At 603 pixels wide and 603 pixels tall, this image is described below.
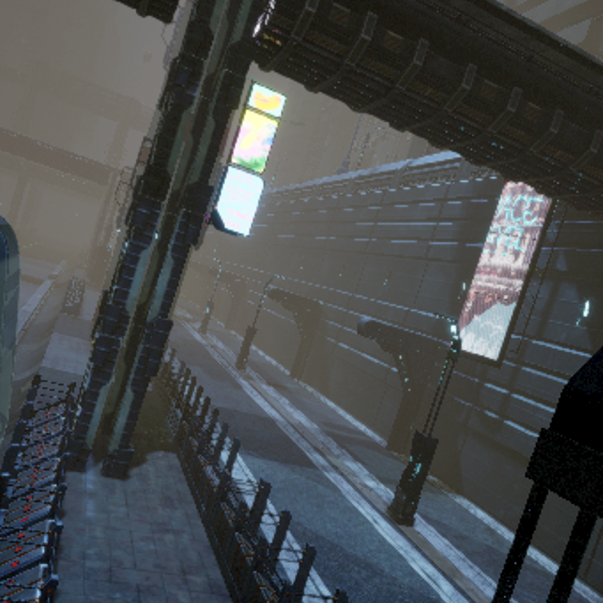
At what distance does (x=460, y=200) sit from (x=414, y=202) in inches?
139

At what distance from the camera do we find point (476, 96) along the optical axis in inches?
543

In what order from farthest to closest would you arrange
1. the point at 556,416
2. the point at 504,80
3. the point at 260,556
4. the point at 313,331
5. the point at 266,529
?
the point at 313,331 → the point at 504,80 → the point at 266,529 → the point at 260,556 → the point at 556,416

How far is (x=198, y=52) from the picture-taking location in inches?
457

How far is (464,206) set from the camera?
2490 cm

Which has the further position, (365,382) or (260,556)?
(365,382)

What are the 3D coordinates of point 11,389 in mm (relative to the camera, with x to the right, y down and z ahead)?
(-9633, 2949, 17992)

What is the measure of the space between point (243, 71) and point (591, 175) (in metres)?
9.77

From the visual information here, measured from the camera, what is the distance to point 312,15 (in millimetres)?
11893

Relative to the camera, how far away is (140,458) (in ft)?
44.8

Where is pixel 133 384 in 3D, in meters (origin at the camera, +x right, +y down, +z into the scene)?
(-3.65, 1.81, 11.91)

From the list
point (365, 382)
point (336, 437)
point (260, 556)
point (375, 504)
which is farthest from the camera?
point (365, 382)

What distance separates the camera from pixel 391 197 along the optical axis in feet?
102

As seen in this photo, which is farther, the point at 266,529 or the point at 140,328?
the point at 140,328

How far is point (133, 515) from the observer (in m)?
10.7

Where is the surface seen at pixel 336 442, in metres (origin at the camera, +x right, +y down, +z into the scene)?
(1.29, 5.52, 21.89)

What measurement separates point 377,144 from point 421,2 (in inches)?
2285

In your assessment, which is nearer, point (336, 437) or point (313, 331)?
point (336, 437)

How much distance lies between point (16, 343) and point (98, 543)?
18.1m

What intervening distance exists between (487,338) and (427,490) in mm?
5953

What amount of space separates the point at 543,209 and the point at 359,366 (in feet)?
39.1

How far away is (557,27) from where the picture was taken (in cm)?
4344

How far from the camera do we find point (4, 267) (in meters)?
6.42
